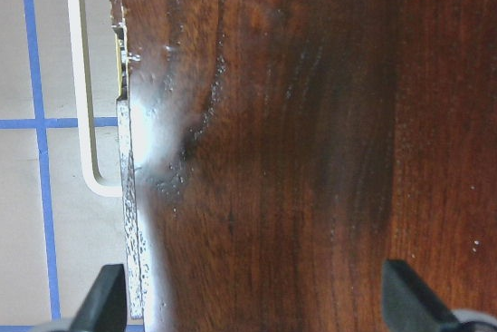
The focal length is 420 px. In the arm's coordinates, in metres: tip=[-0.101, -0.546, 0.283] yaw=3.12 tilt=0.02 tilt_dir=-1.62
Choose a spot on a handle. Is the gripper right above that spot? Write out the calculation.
Handle: pixel (84, 63)
Going straight down, the gripper lands at: (241, 210)
Error right in the image ≈ -0.099 m
Error up in the image ≈ 0.085 m
Image right, in the arm's axes = (cos(yaw), sin(yaw)) = (cos(3.12), sin(3.12)) = (-1.000, 0.022)
Image up, in the arm's axes = (-sin(yaw), cos(yaw)) = (-0.022, -1.000)
Move = error right × image right + error up × image up = -0.099 × (-1.000, 0.022) + 0.085 × (-0.022, -1.000) = (0.097, -0.087) m
Target = tip + move = (-0.101, -0.546) + (0.097, -0.087) = (-0.004, -0.633) m
Distance to move = √(0.097² + (-0.087)²) = 0.130 m
Lined up (within 0.02 m)? 0.130 ≥ 0.02, so no
